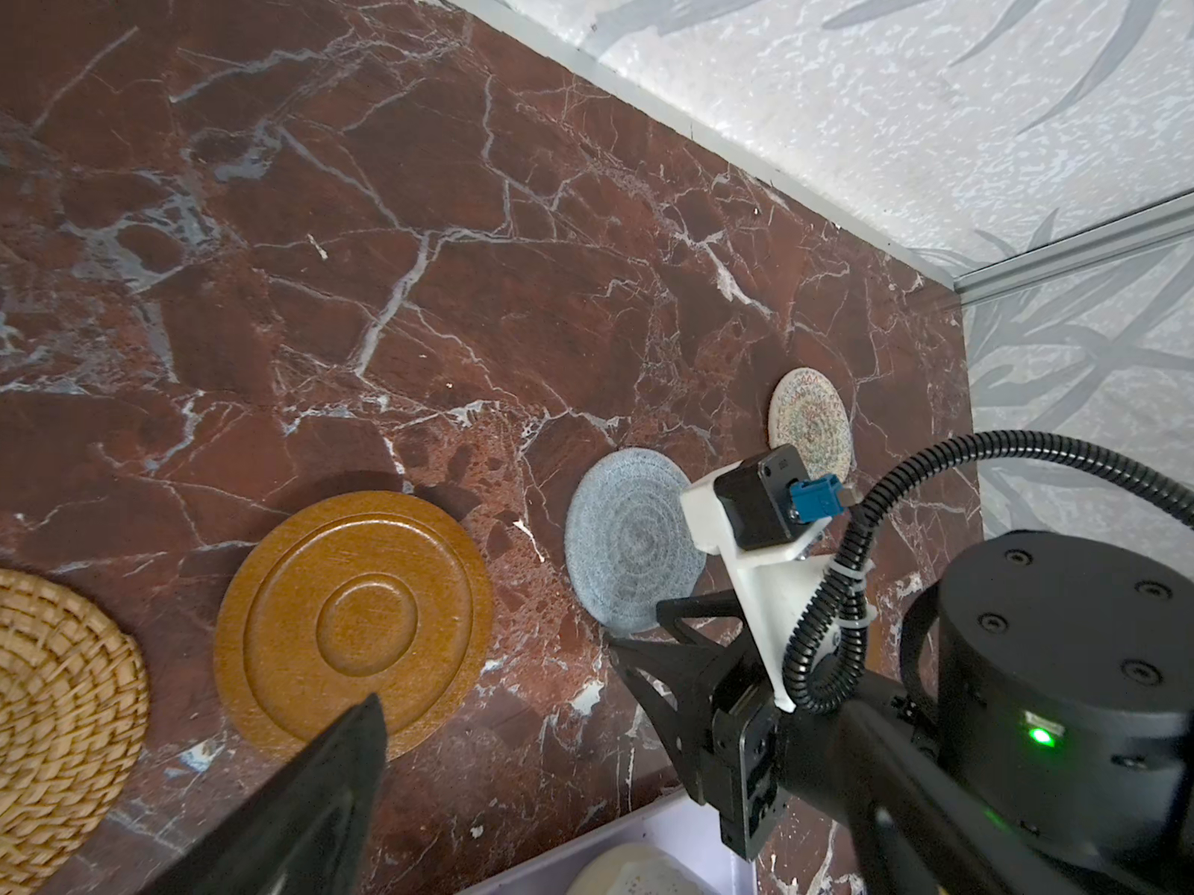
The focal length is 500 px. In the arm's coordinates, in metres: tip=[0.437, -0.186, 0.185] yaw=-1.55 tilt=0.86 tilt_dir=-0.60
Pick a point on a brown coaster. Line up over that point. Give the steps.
Brown coaster: pixel (354, 613)
Where the gripper would land: (398, 629)
Error right in the picture: about -0.019 m
Error up in the picture: about 0.008 m
Picture right, in the arm's axes = (cos(yaw), sin(yaw)) = (cos(-1.55), sin(-1.55)) = (0.021, -1.000)
Picture up, in the arm's axes = (-sin(yaw), cos(yaw)) = (1.000, 0.021)
Move = error right * picture right + error up * picture up = -0.019 * (0.021, -1.000) + 0.008 * (1.000, 0.021) = (0.008, 0.019) m
New position = tip + move = (0.437, -0.186) + (0.008, 0.019) = (0.445, -0.167) m
Distance to move = sqrt(0.008^2 + 0.019^2) = 0.021 m
Lined up already (within 0.02 m)? 0.021 >= 0.02, so no
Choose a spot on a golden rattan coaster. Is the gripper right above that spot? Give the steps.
Golden rattan coaster: pixel (21, 682)
Where the gripper would land: (398, 629)
Error right in the picture: about -0.117 m
Error up in the picture: about -0.006 m
Picture right, in the arm's axes = (cos(yaw), sin(yaw)) = (cos(-1.55), sin(-1.55)) = (0.021, -1.000)
Picture up, in the arm's axes = (-sin(yaw), cos(yaw)) = (1.000, 0.021)
Move = error right * picture right + error up * picture up = -0.117 * (0.021, -1.000) + (-0.006) * (1.000, 0.021) = (-0.008, 0.117) m
New position = tip + move = (0.437, -0.186) + (-0.008, 0.117) = (0.429, -0.069) m
Distance to move = sqrt((-0.008)^2 + 0.117^2) = 0.117 m
Lined up (within 0.02 m)? 0.117 >= 0.02, so no
